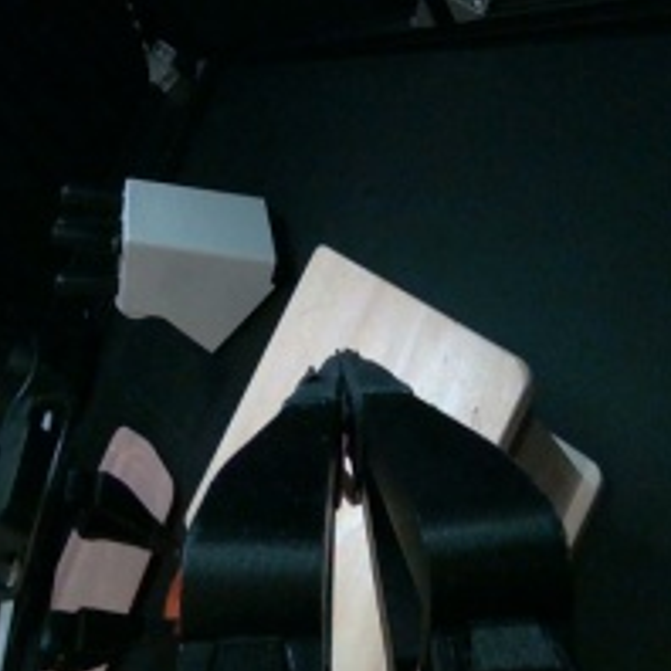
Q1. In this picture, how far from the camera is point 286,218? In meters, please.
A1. The depth is 0.554 m.

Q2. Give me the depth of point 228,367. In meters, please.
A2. Roughly 0.533 m from the viewpoint.

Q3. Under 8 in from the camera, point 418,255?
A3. no

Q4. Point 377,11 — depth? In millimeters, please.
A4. 525 mm, roughly.

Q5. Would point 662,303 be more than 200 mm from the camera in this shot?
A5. yes

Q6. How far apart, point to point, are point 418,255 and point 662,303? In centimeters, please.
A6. ~17.2 cm

